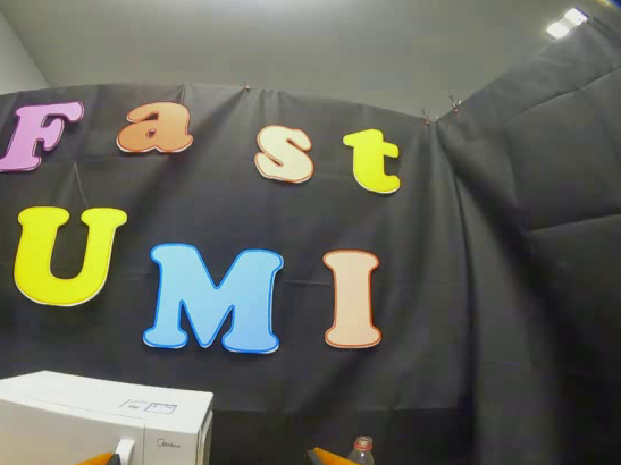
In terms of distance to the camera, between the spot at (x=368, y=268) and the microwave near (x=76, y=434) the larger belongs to the spot at (x=368, y=268).
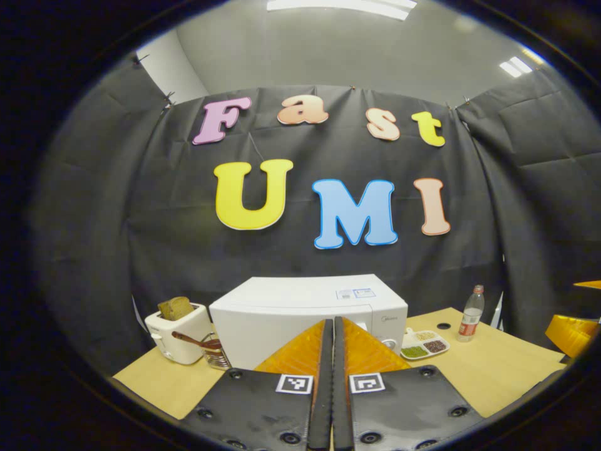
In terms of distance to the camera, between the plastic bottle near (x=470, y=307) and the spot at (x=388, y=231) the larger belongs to the spot at (x=388, y=231).
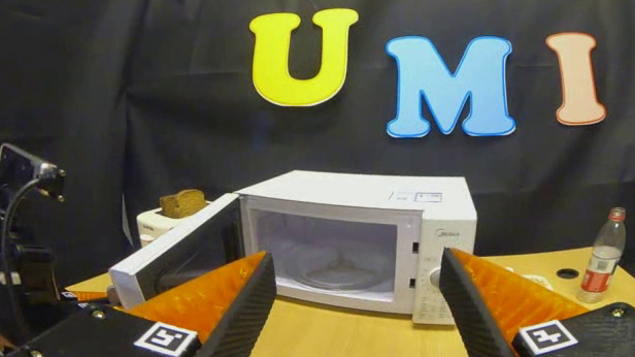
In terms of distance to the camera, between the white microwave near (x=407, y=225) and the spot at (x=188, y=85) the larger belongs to the spot at (x=188, y=85).
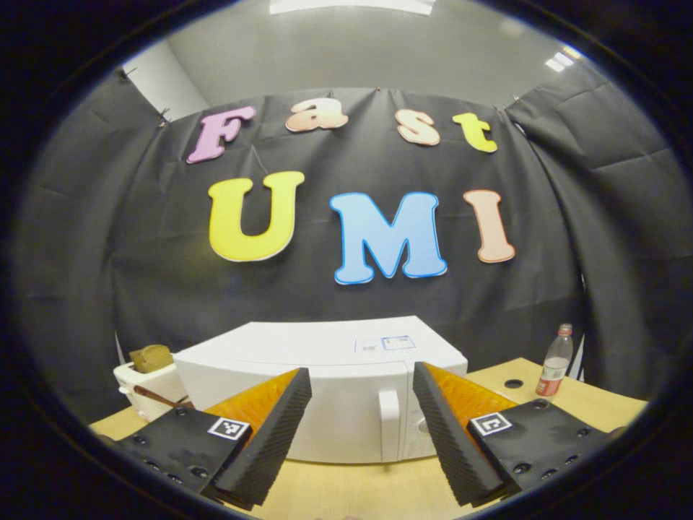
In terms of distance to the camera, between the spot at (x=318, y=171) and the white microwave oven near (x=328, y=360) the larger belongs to the spot at (x=318, y=171).
